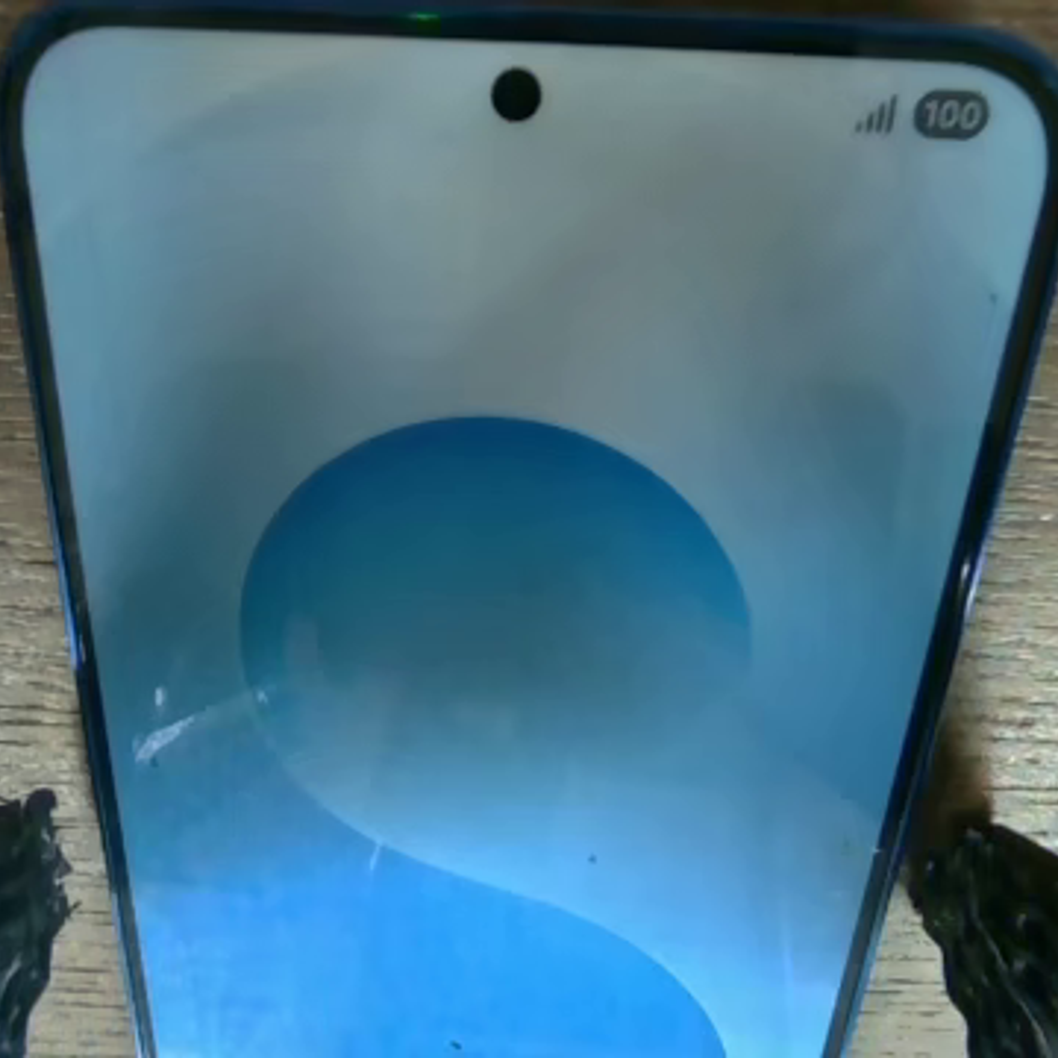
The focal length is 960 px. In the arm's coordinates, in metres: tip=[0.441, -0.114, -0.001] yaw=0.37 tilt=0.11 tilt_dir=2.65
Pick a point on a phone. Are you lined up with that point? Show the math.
Phone: pixel (533, 304)
Where the gripper would land: (504, 869)
Error right in the picture ≈ 0.002 m
Error up in the picture ≈ 0.055 m
Picture right, in the arm's axes = (cos(yaw), sin(yaw)) = (cos(0.37), sin(0.37)) = (0.932, 0.362)
Picture up, in the arm's axes = (-sin(yaw), cos(yaw)) = (-0.362, 0.932)
Move = error right × picture right + error up × picture up = 0.002 × (0.932, 0.362) + 0.055 × (-0.362, 0.932) = (-0.018, 0.052) m
Target = tip + move = (0.441, -0.114) + (-0.018, 0.052) = (0.423, -0.062) m
Length of the move = √((-0.018)² + 0.052²) = 0.055 m
Lined up (within 0.02 m)? 0.055 ≥ 0.02, so no
